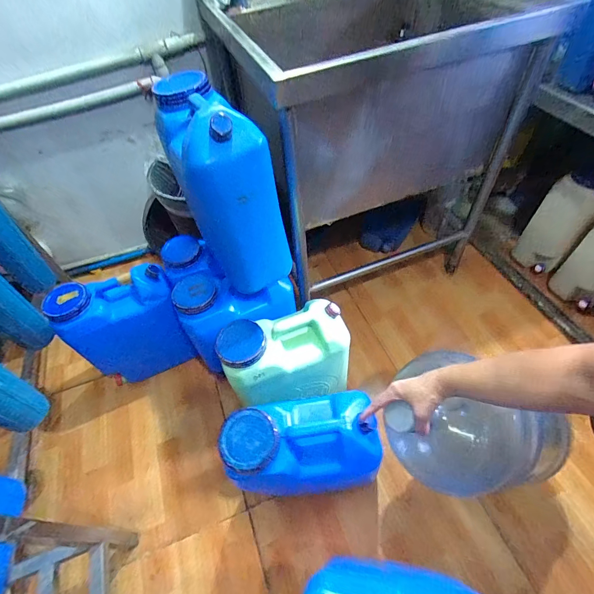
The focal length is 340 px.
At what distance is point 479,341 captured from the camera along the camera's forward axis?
1.33 metres

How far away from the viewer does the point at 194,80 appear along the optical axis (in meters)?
0.71

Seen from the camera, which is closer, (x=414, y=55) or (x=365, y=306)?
(x=414, y=55)

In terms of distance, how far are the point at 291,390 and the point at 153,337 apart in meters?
0.51

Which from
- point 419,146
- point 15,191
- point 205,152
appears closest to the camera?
point 205,152

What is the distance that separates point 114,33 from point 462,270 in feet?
5.04

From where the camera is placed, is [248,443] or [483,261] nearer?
[248,443]

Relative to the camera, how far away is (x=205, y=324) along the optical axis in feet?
3.10

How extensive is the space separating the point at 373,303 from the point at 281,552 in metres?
0.88

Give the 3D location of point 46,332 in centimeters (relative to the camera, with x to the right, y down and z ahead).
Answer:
(-75.4, 10.8, 102.3)

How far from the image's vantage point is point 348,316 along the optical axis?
1.37 m

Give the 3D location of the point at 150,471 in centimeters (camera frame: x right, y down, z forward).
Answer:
(-46.2, 55.1, 107.4)

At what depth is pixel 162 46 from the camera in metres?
1.10

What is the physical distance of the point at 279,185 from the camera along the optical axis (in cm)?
82.7

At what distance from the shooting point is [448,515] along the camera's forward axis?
0.93m

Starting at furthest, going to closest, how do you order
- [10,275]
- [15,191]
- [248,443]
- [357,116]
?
[15,191], [10,275], [357,116], [248,443]

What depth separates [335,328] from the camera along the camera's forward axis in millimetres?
854

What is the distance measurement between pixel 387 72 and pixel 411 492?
1053 mm

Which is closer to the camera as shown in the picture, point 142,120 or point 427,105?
point 427,105

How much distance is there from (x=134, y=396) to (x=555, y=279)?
1.73m

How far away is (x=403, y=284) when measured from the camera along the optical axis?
1.40 m

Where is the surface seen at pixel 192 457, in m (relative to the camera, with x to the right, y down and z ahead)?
(-0.332, 0.513, 1.083)

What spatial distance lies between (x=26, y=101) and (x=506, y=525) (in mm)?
1952
